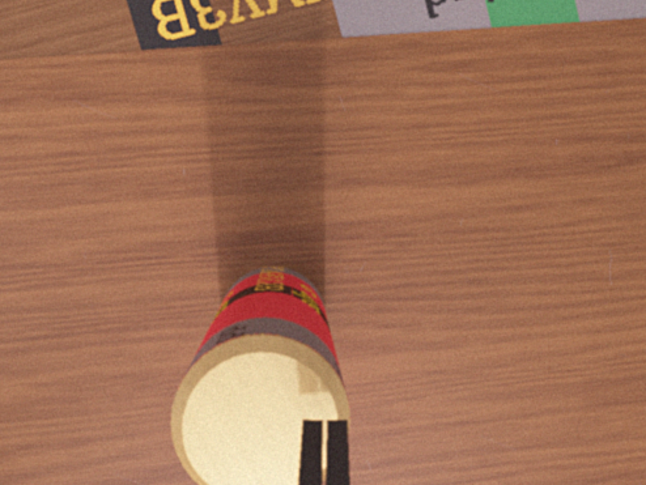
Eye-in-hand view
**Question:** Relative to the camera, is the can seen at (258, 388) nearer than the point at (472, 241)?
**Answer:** yes

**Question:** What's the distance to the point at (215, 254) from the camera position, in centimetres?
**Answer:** approx. 30.1 cm

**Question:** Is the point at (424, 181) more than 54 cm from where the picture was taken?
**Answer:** no

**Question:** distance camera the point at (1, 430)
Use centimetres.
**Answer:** approx. 30.6 cm

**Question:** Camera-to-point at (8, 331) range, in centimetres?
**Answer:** approx. 30.0 cm

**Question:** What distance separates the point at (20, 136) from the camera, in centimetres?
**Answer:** approx. 28.9 cm

